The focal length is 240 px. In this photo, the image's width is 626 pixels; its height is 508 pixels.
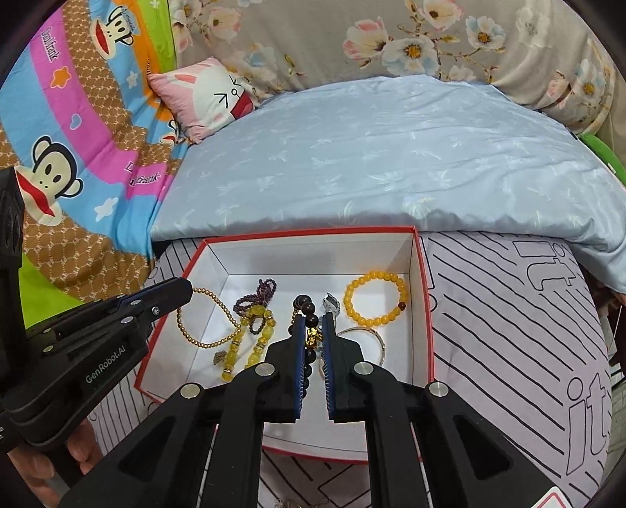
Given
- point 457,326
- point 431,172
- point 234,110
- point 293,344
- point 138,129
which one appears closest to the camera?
point 293,344

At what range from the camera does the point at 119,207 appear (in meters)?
0.383

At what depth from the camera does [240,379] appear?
0.071 metres

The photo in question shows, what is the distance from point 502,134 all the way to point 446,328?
498 mm

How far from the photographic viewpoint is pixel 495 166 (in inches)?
11.28

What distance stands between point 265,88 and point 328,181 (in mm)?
834

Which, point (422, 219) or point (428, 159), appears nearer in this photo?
point (422, 219)

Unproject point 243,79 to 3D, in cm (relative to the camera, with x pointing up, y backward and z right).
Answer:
(77.6, -77.8, -30.2)

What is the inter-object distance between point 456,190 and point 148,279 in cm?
48.8

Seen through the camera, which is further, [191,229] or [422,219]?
[191,229]

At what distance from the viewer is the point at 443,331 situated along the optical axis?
0.193m

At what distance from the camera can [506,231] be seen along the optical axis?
0.234 metres

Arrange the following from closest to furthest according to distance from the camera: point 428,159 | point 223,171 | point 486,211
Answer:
point 486,211
point 428,159
point 223,171

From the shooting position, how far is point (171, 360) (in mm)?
198

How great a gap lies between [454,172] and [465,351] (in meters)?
0.246

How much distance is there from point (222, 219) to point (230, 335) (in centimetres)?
17.4

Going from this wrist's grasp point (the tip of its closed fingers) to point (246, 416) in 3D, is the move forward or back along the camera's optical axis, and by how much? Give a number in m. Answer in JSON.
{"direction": "back", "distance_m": 0.073}

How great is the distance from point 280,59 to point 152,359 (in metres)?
1.040

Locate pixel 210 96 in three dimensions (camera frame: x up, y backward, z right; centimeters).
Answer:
(58.9, -64.9, -36.6)

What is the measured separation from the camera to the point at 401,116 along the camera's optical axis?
48.3 centimetres

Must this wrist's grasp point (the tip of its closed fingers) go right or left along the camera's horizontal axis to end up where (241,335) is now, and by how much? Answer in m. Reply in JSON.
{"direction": "left", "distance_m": 0.077}

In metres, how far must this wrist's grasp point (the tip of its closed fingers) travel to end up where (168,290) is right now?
0.097

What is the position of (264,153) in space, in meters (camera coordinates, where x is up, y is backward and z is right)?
(0.223, -0.453, -0.101)

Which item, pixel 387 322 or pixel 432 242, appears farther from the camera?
pixel 432 242

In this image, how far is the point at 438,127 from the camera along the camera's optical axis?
40.6cm

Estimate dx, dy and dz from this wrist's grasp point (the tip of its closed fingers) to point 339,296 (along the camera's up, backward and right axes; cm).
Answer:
(0.2, -11.9, 2.5)

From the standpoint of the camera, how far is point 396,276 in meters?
0.241
